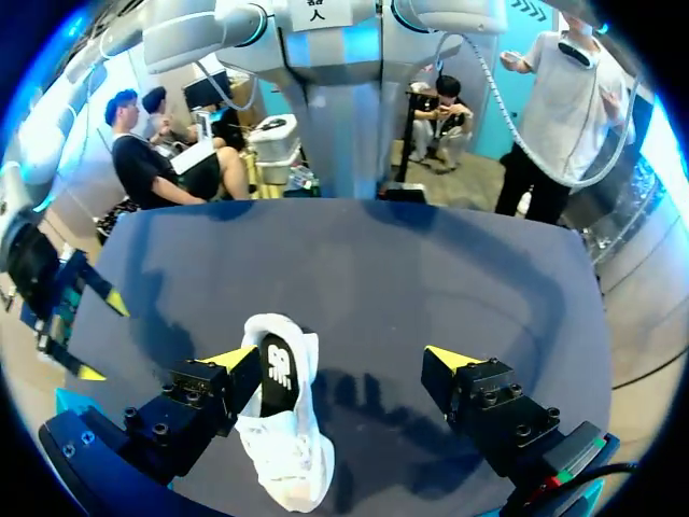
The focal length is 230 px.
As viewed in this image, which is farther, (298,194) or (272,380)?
(298,194)

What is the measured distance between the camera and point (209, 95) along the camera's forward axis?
153.0cm

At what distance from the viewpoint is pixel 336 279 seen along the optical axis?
1.285ft

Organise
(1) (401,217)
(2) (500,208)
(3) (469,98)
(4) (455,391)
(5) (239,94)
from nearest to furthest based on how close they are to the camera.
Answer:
(4) (455,391) → (1) (401,217) → (2) (500,208) → (3) (469,98) → (5) (239,94)

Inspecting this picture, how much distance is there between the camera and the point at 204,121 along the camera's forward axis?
93.7 cm

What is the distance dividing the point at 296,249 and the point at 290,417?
0.311 m

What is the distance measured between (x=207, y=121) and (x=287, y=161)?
714mm

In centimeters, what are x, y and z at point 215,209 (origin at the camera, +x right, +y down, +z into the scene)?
(-32.9, -14.1, 51.6)

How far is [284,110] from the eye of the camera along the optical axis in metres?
1.932

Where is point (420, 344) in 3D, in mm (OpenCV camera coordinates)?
(120, 124, 323)

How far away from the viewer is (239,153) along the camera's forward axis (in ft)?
7.023

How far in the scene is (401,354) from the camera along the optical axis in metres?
0.317

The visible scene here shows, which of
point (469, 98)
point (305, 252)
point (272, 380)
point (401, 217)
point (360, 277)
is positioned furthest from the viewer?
point (469, 98)

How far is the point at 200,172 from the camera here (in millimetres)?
1016

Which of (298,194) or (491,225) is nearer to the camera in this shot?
(491,225)

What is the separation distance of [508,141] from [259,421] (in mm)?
2752

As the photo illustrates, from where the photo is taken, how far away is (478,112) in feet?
5.017

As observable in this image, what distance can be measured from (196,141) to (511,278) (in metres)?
2.101

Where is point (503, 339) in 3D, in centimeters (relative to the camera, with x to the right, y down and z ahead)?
(28.0, 13.2, 30.8)

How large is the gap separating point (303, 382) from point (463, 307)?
28.6cm

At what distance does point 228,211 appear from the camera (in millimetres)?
507

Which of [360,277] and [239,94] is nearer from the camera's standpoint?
[360,277]

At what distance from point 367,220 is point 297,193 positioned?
2.651 ft
